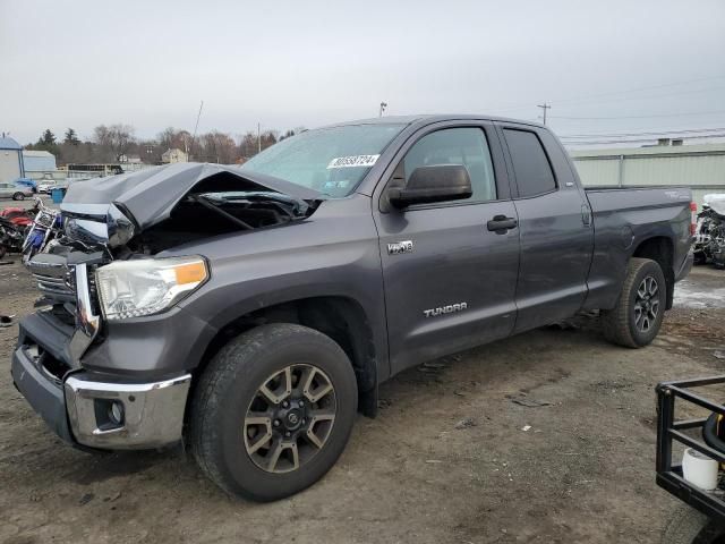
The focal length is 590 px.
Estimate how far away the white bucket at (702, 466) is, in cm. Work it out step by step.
Opposite edges: (685, 449), (715, 489)
True span: about 15.9 cm
Span in the image = sqrt((715 - 685)^2 + (489 - 449)^2) = 50 px
Depth = focal length * true span / span in the image = 590 * 15.9 / 50 = 187.6 cm
